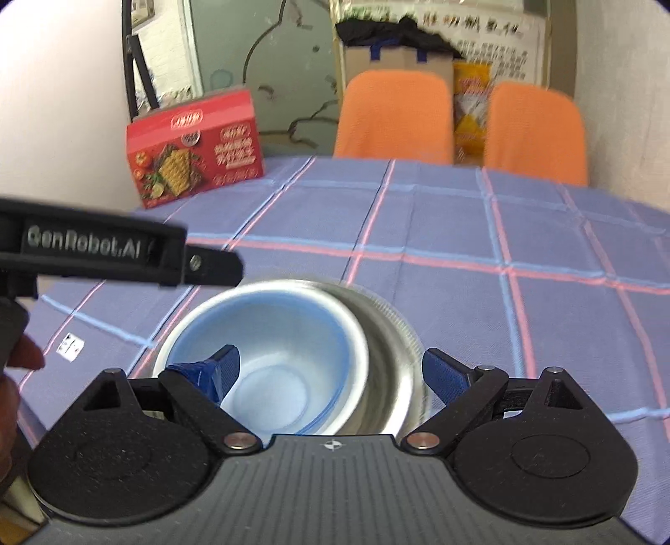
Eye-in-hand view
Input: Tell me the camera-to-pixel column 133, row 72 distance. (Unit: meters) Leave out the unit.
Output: 0.499
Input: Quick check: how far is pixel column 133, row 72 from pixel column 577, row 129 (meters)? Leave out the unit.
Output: 1.243
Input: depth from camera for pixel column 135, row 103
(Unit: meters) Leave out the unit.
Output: 0.549
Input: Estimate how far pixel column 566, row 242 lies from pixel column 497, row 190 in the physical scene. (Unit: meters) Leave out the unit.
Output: 0.147
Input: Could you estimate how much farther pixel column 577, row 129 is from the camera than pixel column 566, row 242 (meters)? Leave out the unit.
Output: 0.375
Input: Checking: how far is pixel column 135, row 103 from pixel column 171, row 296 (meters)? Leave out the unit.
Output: 0.587
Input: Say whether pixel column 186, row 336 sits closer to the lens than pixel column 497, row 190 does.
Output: yep
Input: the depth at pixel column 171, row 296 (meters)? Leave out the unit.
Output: 0.287
